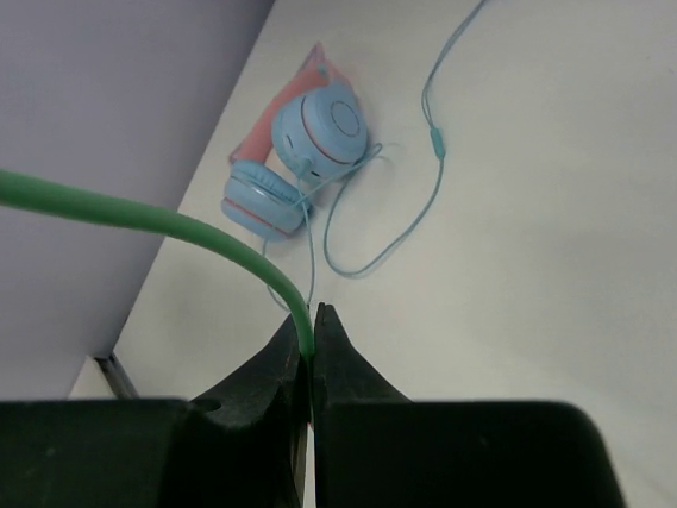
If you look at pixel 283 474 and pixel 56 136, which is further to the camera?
pixel 56 136

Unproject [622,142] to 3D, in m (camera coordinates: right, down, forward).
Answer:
(0.162, -0.064, 0.268)

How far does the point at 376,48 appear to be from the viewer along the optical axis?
465 mm

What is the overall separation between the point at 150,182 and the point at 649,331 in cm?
66.3

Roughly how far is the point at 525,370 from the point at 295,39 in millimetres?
495

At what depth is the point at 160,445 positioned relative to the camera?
0.104ft

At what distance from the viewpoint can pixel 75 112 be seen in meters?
0.63

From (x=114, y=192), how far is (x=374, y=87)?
0.43m

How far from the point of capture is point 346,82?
429mm

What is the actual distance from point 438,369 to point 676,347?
0.13m

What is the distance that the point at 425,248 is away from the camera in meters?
0.34

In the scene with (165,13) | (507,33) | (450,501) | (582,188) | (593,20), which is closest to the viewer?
(450,501)

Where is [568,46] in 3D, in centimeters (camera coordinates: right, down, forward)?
(15.4, -13.8, 31.4)

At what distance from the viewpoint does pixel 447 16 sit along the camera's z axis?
407 mm

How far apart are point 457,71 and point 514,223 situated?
5.89 inches

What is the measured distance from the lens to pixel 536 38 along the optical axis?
334 mm

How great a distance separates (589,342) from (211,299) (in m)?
0.39

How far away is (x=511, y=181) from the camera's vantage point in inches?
12.23

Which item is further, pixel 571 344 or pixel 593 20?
pixel 593 20

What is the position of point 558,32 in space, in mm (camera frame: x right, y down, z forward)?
(152, -152, 323)

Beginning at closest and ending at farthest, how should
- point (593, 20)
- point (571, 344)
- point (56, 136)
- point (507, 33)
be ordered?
point (571, 344) < point (593, 20) < point (507, 33) < point (56, 136)

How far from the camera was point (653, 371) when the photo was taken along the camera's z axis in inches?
8.74

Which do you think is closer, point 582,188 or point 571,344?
point 571,344
